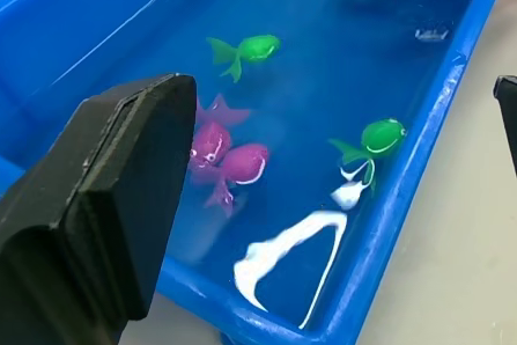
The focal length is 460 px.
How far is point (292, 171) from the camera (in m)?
0.217
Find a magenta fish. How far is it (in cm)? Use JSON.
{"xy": [244, 164], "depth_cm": 21.3}
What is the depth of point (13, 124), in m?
0.210
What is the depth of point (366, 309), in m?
0.139
